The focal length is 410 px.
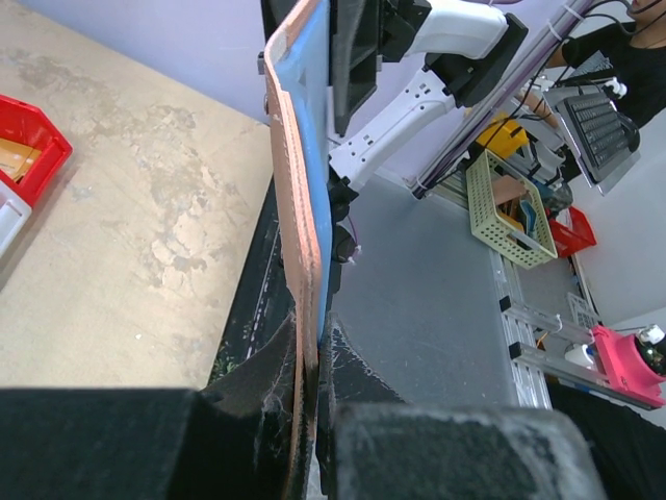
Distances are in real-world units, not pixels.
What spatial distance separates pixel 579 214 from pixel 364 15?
3.70 m

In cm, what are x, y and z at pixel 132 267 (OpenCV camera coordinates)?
(-27.6, 1.8, 54.1)

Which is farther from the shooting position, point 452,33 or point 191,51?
point 191,51

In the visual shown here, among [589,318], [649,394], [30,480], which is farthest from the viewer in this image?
[589,318]

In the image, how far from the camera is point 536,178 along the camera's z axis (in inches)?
56.82

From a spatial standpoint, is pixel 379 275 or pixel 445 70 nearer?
pixel 445 70

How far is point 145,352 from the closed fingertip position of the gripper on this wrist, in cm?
41.9

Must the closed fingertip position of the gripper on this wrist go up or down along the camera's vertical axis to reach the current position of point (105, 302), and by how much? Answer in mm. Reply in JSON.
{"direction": "down", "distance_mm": 36}

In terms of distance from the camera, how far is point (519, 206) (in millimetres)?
1047

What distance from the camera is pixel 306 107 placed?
117mm

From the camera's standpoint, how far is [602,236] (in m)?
3.14

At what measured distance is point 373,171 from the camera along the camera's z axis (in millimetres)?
617

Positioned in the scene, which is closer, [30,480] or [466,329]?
[30,480]

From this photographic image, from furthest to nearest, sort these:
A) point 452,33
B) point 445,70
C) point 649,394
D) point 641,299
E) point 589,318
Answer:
point 589,318 > point 641,299 > point 649,394 > point 445,70 > point 452,33

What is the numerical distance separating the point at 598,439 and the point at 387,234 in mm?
702

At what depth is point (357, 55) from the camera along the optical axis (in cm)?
24.0

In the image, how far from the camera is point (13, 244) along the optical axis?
0.48 m

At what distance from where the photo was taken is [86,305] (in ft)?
1.59

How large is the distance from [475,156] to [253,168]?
0.66 m

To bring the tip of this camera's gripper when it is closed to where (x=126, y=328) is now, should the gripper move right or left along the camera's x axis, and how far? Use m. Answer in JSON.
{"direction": "left", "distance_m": 0.252}

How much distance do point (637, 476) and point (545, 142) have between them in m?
0.78

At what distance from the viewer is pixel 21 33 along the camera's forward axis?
68.0 centimetres

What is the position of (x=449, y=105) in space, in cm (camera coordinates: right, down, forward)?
(15.3, -20.3, 55.5)

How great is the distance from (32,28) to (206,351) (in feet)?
2.15

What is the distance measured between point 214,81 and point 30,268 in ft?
1.74

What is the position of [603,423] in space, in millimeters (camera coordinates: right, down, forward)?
(636, 407, 960)

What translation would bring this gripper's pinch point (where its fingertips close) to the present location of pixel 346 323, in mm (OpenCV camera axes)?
(21, 87, 506)
